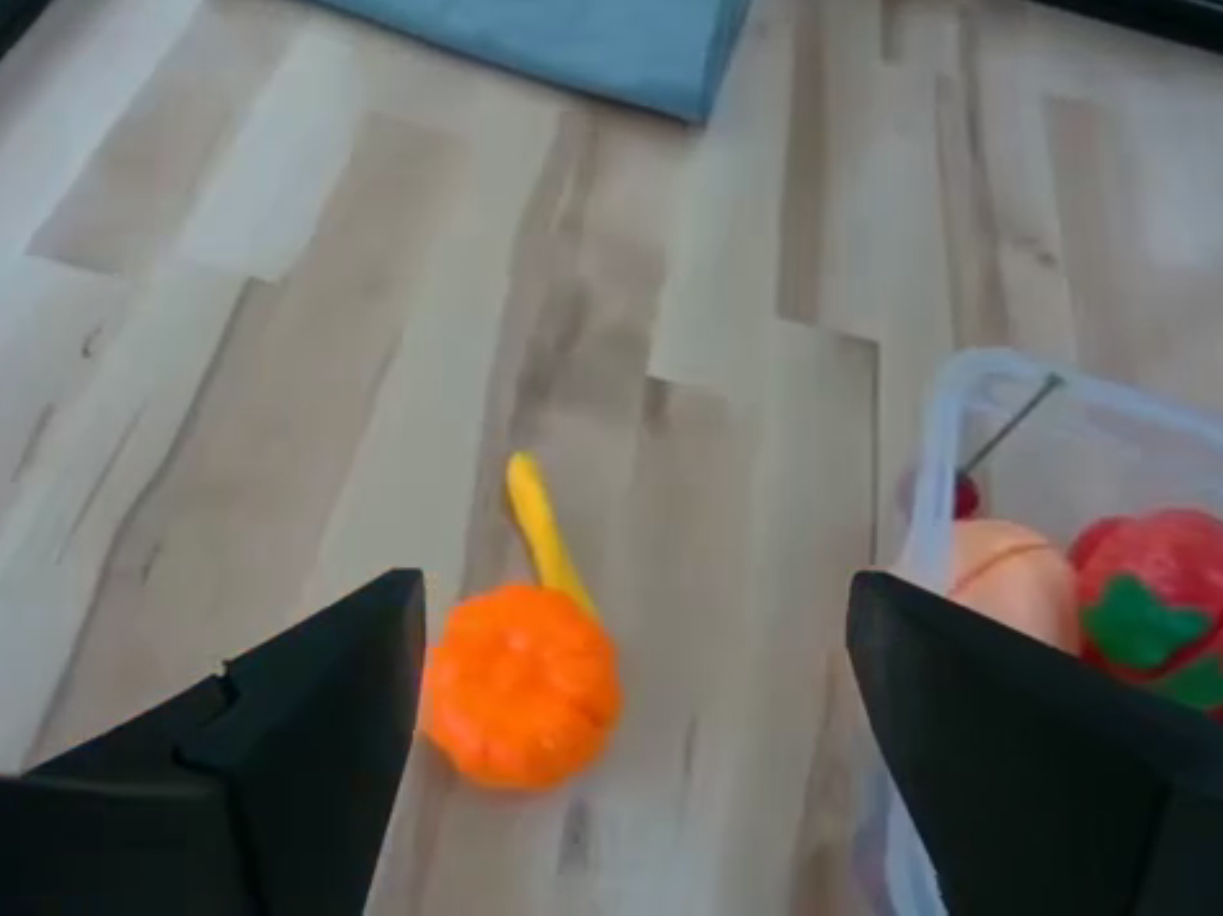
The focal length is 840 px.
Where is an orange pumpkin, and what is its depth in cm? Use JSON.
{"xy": [519, 710], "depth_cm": 20.4}
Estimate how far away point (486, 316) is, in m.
0.303
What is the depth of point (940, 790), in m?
0.085
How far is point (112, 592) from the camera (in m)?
0.236
